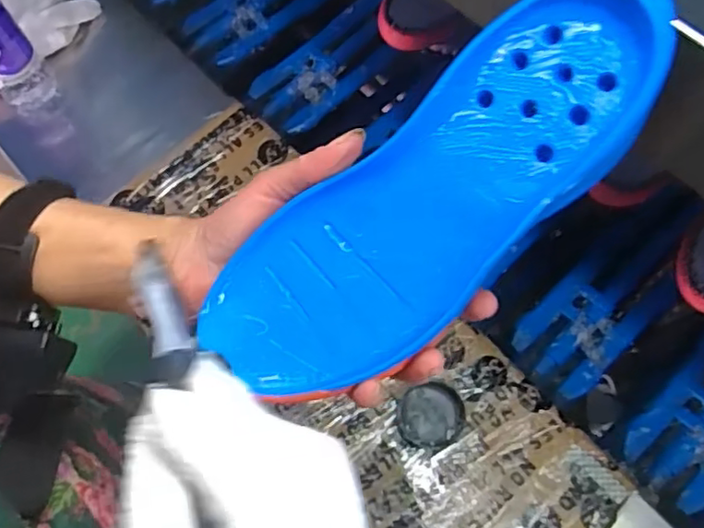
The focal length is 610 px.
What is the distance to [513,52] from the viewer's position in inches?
10.33

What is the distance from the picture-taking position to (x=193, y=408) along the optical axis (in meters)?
0.208

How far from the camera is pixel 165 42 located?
2.486 feet

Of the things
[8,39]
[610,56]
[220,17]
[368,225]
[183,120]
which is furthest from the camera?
[220,17]

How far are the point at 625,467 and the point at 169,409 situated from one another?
491mm

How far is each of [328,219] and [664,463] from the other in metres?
0.474

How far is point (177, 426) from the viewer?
0.203 metres

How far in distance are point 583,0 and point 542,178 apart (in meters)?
0.072

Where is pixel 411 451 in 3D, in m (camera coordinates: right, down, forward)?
(0.053, 0.169, 0.561)

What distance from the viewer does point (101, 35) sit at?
0.760m

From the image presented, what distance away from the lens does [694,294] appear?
54.3 cm

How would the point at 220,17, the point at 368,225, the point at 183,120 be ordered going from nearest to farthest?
the point at 368,225, the point at 183,120, the point at 220,17

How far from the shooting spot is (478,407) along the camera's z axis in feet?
1.888

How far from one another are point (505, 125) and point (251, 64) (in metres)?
0.576

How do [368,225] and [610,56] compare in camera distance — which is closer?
[610,56]

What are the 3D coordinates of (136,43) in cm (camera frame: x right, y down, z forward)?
(-27.3, -27.9, 76.1)

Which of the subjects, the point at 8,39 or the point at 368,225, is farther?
the point at 8,39

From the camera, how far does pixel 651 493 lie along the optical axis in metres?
0.582

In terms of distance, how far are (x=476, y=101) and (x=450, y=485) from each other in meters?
0.394

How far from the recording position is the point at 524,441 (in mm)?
566

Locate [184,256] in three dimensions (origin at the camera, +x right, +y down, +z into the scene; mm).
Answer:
(-86, -4, 314)

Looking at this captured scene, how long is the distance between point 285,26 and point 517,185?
0.609m

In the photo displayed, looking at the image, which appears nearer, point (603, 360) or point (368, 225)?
point (368, 225)
